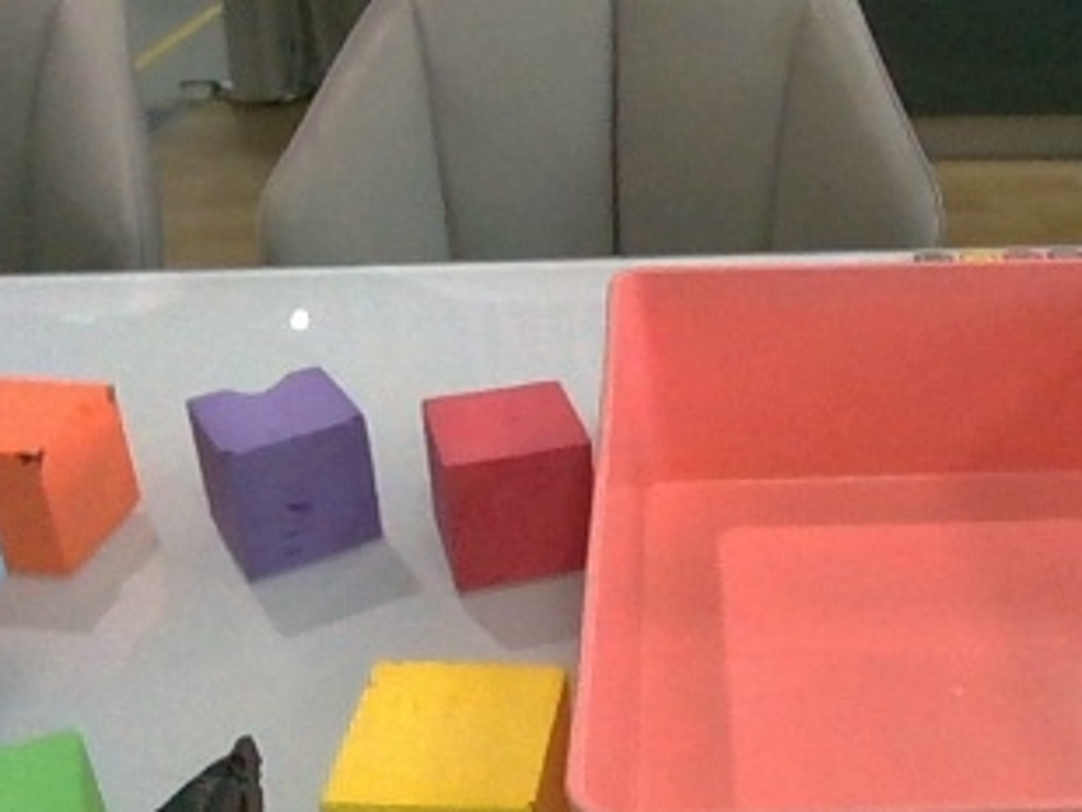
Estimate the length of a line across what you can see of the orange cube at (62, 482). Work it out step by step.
Physical size: about 8.1 cm
Edge pixels: (16, 380), (94, 552)
Size in pixels = sqrt((94 - 16)^2 + (552 - 380)^2) = 189 px
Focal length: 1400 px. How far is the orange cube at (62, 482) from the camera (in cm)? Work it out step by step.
Depth = focal length * physical size / size in pixels = 1400 * 8.1 / 189 = 60.0 cm
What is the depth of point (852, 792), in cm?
46.7
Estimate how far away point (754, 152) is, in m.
1.04
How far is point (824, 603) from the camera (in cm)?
55.7
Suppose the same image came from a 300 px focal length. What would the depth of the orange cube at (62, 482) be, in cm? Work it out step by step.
Depth = focal length * physical size / size in pixels = 300 * 8.1 / 189 = 12.9 cm
